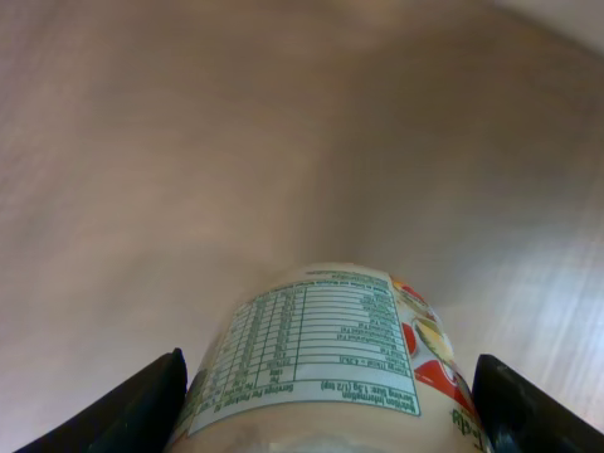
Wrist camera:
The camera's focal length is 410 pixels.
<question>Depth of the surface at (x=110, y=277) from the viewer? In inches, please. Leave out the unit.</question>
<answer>6.8</answer>
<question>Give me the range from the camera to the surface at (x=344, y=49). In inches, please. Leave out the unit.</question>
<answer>7.1</answer>
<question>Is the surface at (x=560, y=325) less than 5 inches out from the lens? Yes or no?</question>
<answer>No</answer>
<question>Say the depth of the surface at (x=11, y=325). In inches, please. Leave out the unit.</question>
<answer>6.8</answer>
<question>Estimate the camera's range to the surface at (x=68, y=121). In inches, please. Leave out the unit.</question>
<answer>7.1</answer>
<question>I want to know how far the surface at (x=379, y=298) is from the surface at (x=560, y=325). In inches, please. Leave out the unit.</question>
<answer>5.1</answer>
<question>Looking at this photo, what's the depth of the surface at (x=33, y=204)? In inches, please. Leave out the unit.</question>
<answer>7.0</answer>
